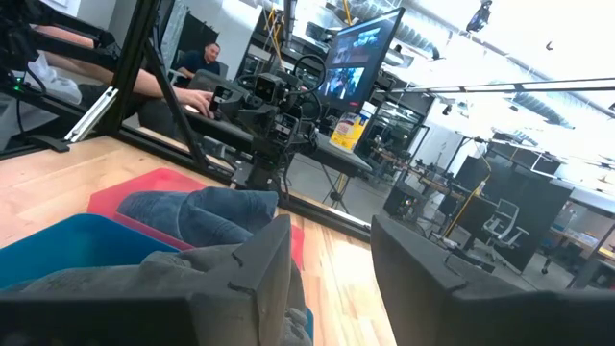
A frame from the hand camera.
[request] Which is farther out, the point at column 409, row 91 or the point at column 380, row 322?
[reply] the point at column 409, row 91
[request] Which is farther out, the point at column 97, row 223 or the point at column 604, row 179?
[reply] the point at column 604, row 179
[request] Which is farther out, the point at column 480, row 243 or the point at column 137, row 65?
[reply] the point at column 480, row 243
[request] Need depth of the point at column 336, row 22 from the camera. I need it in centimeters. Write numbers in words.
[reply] four hundred forty-three centimetres
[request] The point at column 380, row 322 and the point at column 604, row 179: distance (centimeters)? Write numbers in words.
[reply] four hundred seventy-six centimetres
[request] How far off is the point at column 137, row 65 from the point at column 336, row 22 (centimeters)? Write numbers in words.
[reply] four hundred twenty-nine centimetres
